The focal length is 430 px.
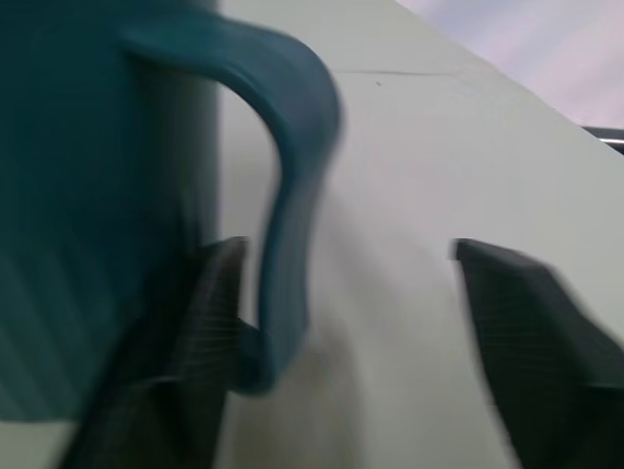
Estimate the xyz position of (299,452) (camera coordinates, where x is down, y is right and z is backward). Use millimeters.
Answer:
(51, -3, -101)

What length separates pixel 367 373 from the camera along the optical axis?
0.119 meters

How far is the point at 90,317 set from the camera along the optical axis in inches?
3.22

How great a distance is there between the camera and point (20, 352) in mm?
84

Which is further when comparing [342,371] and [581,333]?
[342,371]

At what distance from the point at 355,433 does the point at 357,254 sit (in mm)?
63

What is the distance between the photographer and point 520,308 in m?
0.073

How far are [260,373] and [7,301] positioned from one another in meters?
0.049

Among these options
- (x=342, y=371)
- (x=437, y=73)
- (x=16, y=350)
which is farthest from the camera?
(x=437, y=73)

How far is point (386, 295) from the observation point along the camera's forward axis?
0.455ft

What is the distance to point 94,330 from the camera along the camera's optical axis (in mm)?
84

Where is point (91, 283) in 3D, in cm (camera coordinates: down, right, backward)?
(0.9, -4.0, -7.6)

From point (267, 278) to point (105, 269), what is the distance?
2.9 centimetres

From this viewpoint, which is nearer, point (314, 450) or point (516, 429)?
point (516, 429)

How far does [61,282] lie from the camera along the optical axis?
0.075m

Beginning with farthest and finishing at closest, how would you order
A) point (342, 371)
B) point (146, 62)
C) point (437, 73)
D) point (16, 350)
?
point (437, 73) > point (342, 371) > point (16, 350) > point (146, 62)

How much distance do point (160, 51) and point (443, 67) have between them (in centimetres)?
34.3

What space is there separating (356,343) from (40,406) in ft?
0.265

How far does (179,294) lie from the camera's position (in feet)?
0.237

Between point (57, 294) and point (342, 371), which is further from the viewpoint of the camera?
point (342, 371)

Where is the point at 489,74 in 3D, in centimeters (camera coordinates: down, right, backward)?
(-13.1, 14.5, -35.1)

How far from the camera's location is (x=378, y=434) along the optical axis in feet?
0.346
